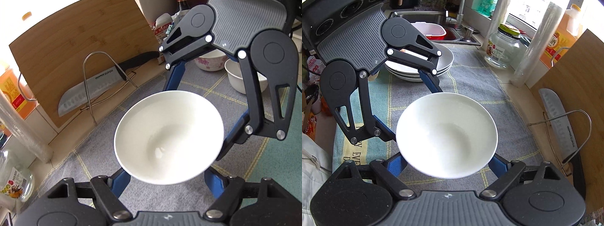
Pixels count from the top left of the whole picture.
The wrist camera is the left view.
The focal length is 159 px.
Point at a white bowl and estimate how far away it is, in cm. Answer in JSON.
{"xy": [168, 137], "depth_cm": 18.5}
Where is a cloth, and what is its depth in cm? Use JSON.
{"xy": [148, 191], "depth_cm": 22.1}
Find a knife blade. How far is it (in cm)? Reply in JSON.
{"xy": [75, 95], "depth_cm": 30.4}
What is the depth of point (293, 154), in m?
0.196
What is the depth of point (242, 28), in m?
0.103
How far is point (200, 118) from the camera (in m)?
0.169
